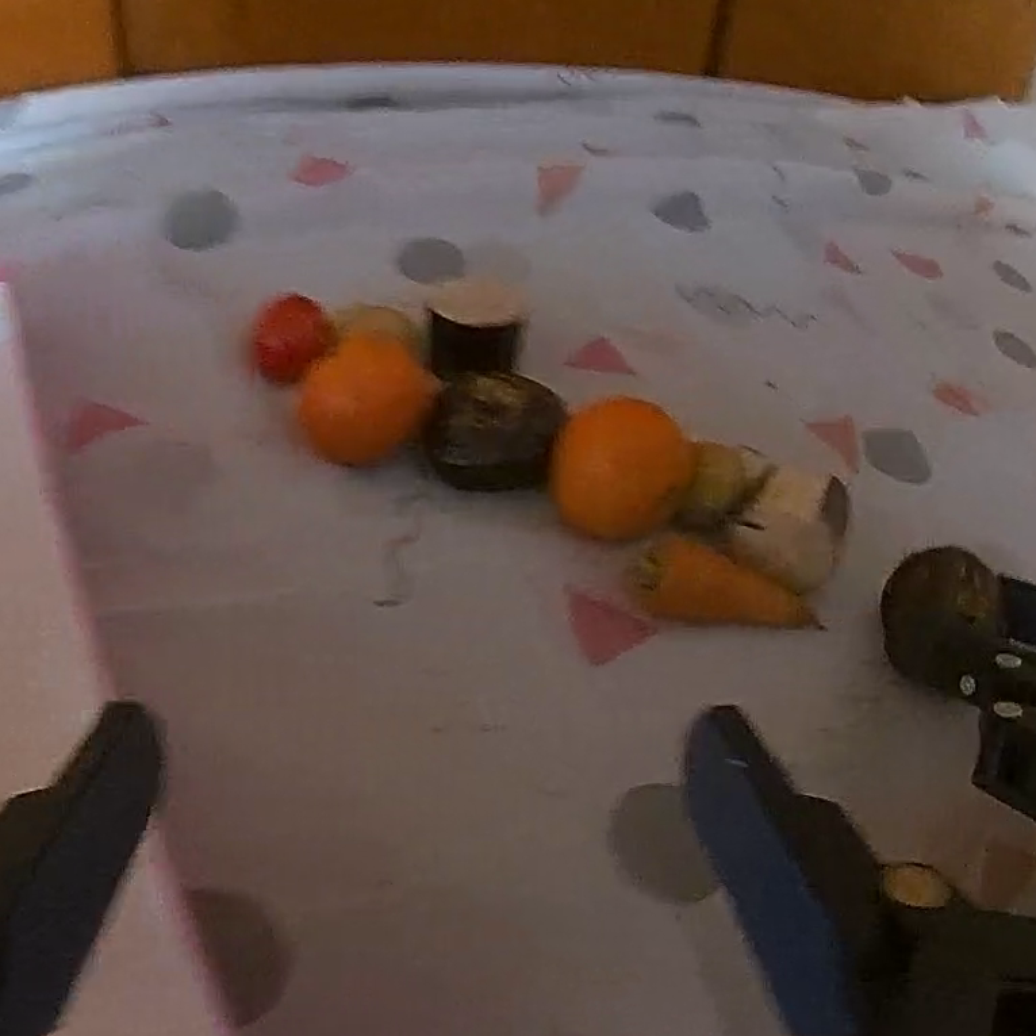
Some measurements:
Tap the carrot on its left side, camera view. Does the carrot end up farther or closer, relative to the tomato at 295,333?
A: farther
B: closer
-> A
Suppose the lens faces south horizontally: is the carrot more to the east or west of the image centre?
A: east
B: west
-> B
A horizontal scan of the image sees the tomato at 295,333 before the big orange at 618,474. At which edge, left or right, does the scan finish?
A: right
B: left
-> A
